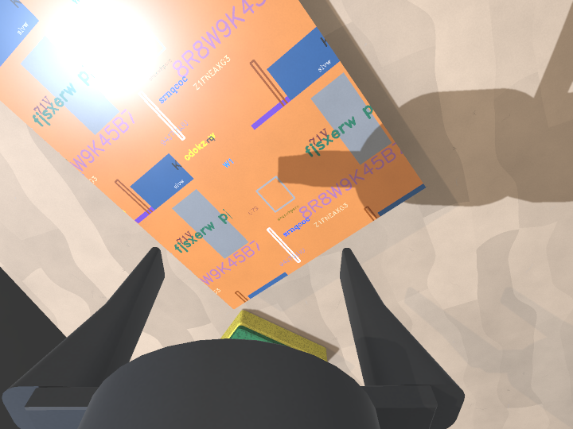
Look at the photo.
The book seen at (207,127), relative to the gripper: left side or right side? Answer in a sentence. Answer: Aligning the TCP with the book seen at (207,127) requires a shift to the left.
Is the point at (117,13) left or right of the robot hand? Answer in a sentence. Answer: In the photo, the point at (117,13) is found to the left of the gripper.
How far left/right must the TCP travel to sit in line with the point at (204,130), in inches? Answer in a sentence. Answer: The left/right gap between the gripper fingers and the point at (204,130) measures 1.3 inches left.
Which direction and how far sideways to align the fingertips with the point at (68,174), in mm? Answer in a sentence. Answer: To be in line with the point at (68,174), the fingertips should slide 140 millimetres left.
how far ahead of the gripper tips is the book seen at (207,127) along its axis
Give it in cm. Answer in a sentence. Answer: The approach-axis offset between the TCP and the book seen at (207,127) is 9.5 centimetres.
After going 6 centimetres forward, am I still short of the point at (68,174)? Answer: yes
